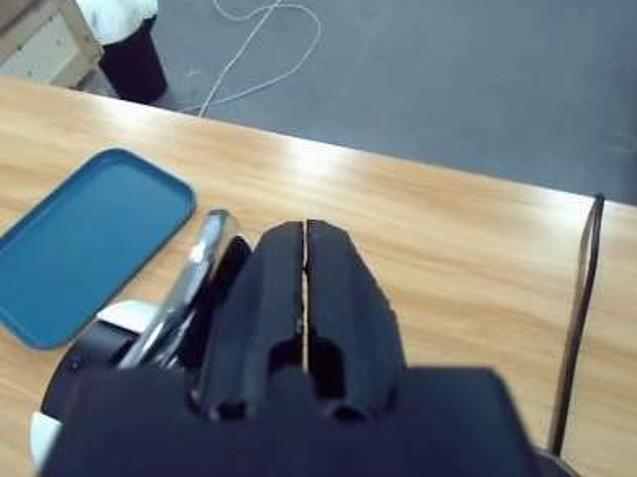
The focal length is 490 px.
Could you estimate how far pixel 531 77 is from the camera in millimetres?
1681

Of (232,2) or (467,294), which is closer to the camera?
(467,294)

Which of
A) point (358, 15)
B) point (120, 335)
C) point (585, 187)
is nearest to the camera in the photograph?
point (120, 335)

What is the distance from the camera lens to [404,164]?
0.56 meters

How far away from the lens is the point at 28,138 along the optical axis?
632mm

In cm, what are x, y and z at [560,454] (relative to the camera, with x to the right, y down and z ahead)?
(18.8, 16.9, 38.5)

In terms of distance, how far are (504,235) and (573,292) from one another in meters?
0.08

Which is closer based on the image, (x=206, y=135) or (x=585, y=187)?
(x=206, y=135)

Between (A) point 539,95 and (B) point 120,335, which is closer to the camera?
(B) point 120,335

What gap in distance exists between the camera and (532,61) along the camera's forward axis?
172.8cm

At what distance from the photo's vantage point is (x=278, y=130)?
5.406 feet

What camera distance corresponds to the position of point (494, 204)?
52.0 cm

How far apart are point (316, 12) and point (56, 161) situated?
5.414 ft

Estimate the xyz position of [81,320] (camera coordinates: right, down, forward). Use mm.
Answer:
(-240, 83, 477)

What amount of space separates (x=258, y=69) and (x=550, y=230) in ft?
5.07

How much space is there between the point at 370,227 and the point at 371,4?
1.75 metres

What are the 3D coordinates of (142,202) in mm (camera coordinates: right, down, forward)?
(-205, -42, 555)

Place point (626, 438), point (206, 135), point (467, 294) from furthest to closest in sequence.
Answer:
1. point (206, 135)
2. point (467, 294)
3. point (626, 438)

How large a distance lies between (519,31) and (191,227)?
1707 mm

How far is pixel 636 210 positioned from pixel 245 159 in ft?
1.36

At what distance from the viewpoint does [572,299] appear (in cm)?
45.6

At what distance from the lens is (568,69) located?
1.69m

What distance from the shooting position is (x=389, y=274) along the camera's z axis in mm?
484
